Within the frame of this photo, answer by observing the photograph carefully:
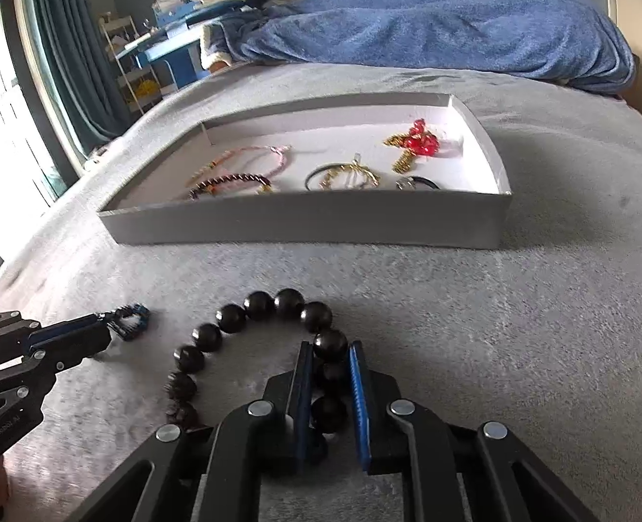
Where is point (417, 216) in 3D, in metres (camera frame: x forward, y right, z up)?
(0.141, 0.047, 0.023)

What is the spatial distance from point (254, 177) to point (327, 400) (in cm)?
18.3

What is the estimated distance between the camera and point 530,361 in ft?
0.32

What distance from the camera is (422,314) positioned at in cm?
12.8

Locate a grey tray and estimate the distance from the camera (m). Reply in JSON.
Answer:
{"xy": [313, 224], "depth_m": 0.160}

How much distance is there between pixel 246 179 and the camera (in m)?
0.23

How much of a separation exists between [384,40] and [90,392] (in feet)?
3.05

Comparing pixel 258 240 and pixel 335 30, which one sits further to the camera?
pixel 335 30

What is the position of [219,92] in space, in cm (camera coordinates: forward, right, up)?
(62.5, -25.3, 42.0)

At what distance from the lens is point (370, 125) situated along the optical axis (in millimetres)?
285

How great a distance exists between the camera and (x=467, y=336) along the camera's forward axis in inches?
4.53

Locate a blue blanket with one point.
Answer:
(429,25)

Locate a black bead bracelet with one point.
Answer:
(245, 309)

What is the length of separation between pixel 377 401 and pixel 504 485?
46mm

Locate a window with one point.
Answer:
(3, 98)

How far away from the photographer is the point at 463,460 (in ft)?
0.20

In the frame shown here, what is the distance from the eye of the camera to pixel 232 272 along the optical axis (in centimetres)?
16.8

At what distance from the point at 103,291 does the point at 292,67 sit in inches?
32.07

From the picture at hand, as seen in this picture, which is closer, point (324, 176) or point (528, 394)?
point (528, 394)

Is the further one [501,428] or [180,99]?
[180,99]

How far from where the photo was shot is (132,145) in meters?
0.46
